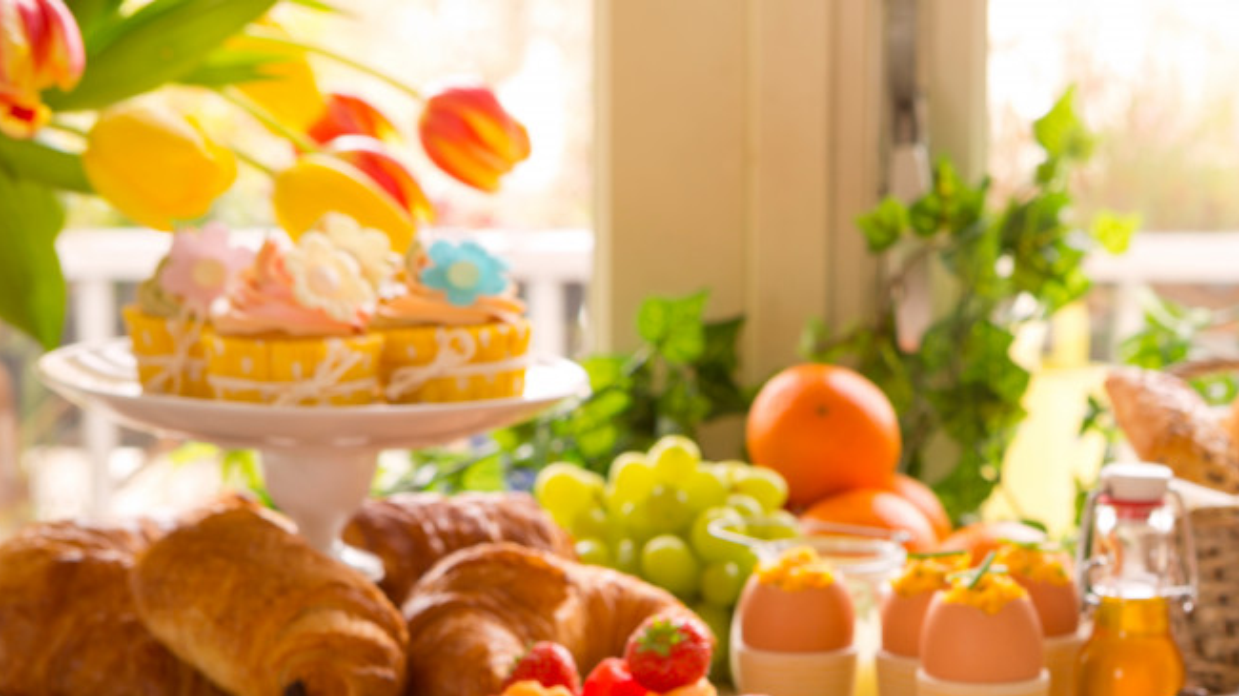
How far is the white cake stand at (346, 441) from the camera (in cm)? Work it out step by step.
Opposite edges: (39, 371), (588, 392)
Actual size ~ 22.3 cm
Apparent size = sqrt((588 - 39)**2 + (392 - 371)**2) = 549 px
Focal length ~ 4180 px
Distance from the camera = focal length * actual size / apparent size = 4180 * 22.3 / 549 = 169.8 cm
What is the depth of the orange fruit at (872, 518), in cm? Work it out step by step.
Opposite edges: (807, 509), (937, 540)
Actual size ~ 6.5 cm
Apparent size = sqrt((937 - 807)**2 + (540 - 509)**2) = 134 px
Distance from the camera = focal length * actual size / apparent size = 4180 * 6.5 / 134 = 202.8 cm
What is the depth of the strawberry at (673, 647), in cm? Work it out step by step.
Opposite edges: (624, 652), (712, 652)
Actual size ~ 3.3 cm
Apparent size = 712 - 624 = 88 px
Distance from the camera = focal length * actual size / apparent size = 4180 * 3.3 / 88 = 156.8 cm
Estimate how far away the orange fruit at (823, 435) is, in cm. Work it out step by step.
Opposite edges: (746, 438), (901, 438)
Actual size ~ 7.8 cm
Apparent size = 901 - 746 = 155 px
Distance from the camera = focal length * actual size / apparent size = 4180 * 7.8 / 155 = 210.3 cm
